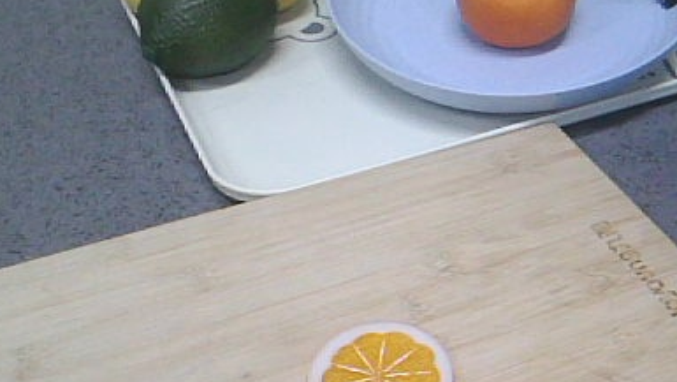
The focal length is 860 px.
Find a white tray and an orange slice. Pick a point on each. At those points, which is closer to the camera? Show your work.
White tray: at (292, 122), depth ≈ 49.0 cm
Orange slice: at (382, 379), depth ≈ 34.0 cm
Depths: 34.0 < 49.0
Closer to the camera: orange slice
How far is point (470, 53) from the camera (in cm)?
54.3
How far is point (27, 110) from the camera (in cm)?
49.6
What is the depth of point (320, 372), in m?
0.341
